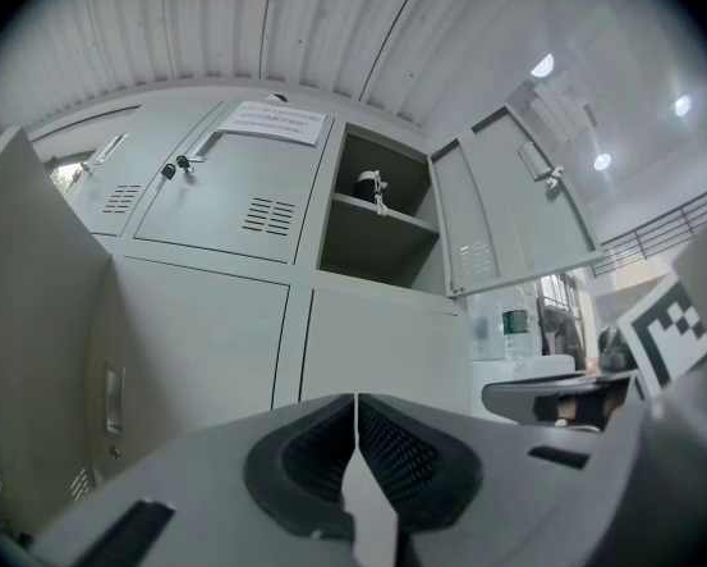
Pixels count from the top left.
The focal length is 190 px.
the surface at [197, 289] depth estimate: 20.5 cm
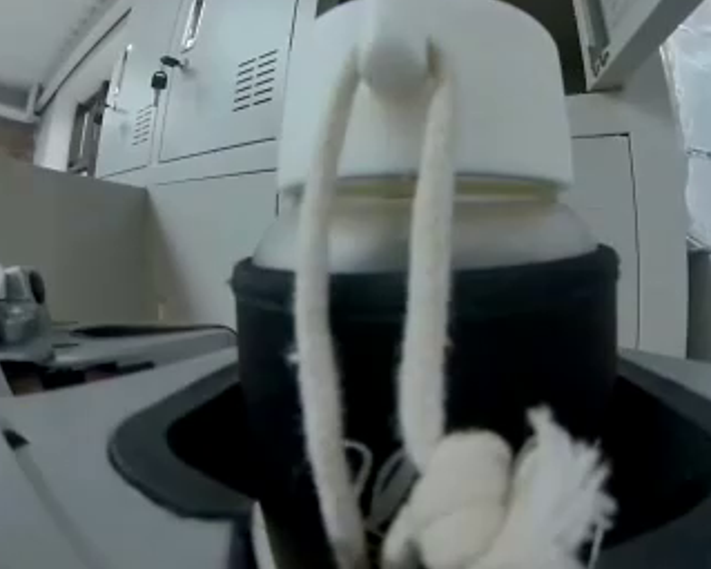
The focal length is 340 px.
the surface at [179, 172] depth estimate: 41.1 cm
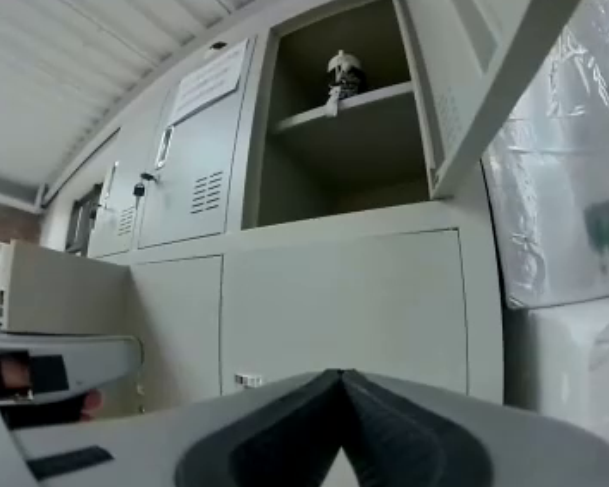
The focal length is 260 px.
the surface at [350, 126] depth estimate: 40.7 cm
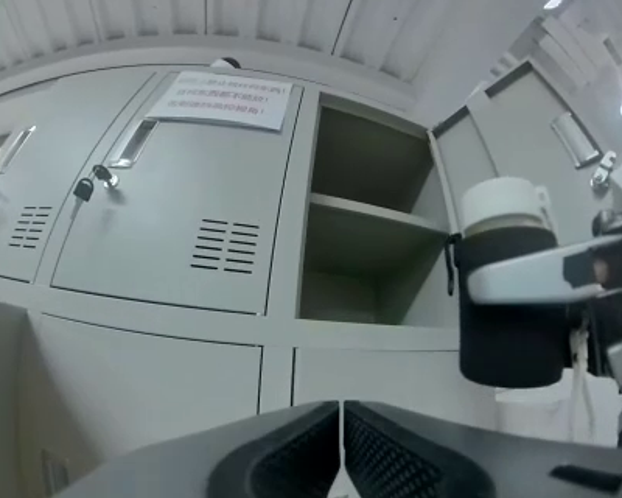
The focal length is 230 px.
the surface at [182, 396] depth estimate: 18.1 cm
